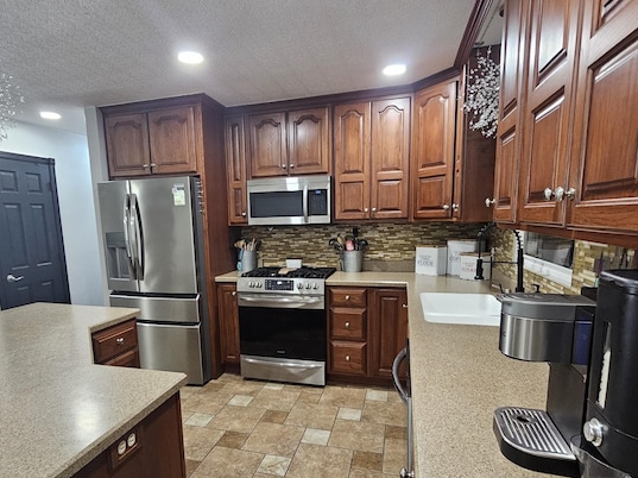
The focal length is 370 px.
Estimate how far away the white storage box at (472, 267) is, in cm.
276.4
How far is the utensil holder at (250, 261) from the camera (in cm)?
347.5
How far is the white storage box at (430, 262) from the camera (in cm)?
302.0
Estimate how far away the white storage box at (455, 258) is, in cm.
295.3
